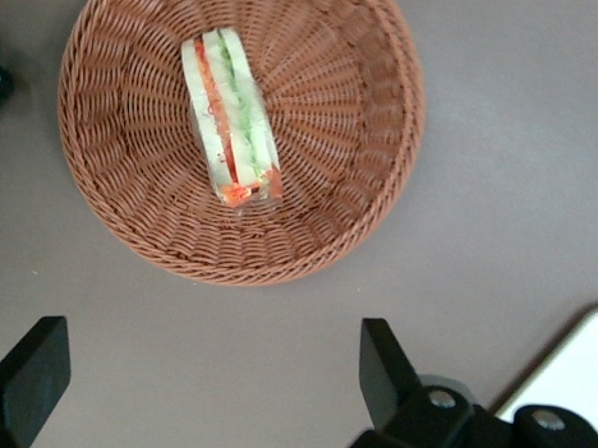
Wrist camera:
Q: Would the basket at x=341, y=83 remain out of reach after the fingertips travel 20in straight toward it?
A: no
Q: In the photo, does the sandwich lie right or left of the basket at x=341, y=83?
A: left
